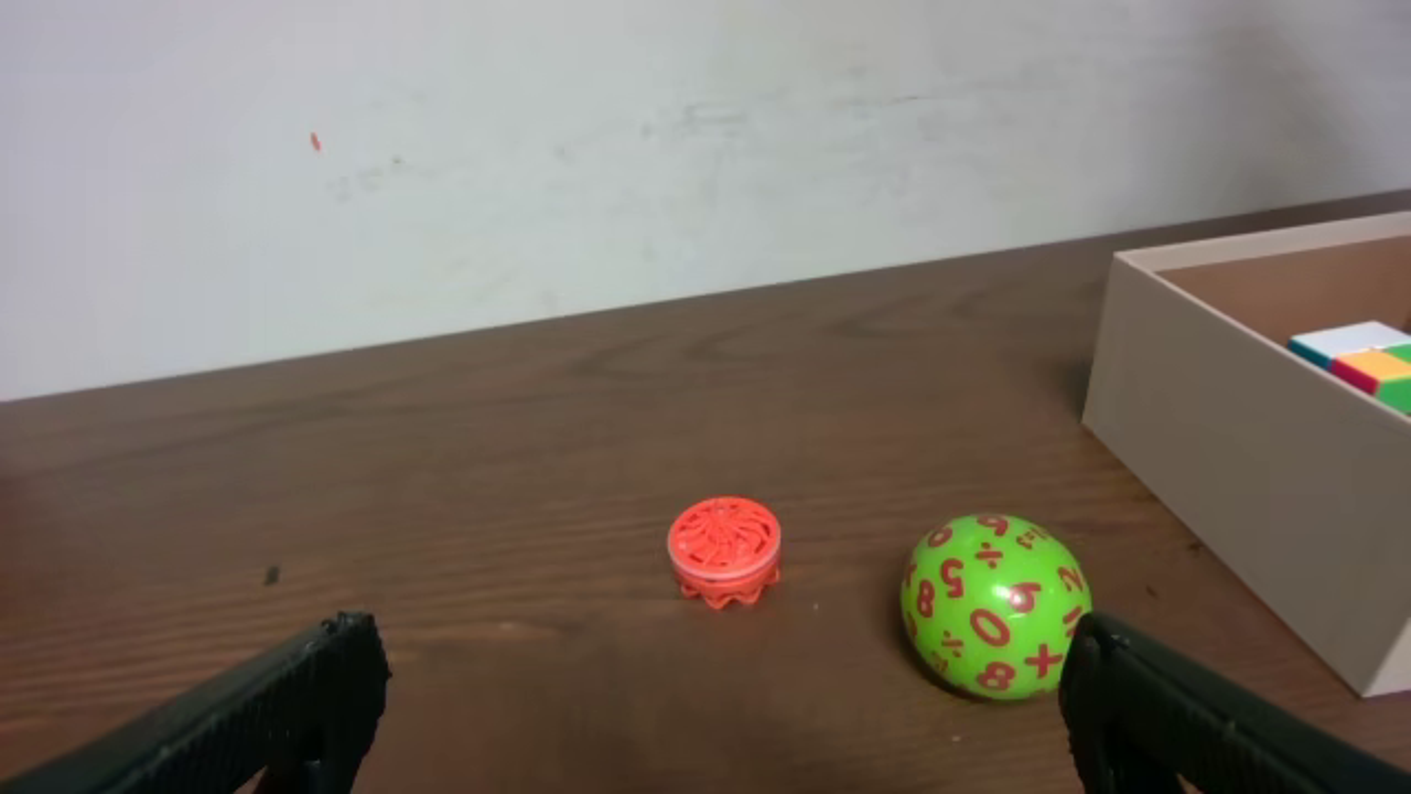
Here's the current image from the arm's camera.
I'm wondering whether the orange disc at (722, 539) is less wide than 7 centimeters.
yes

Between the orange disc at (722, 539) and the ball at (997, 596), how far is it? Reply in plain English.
I'd say 12.4 centimeters.

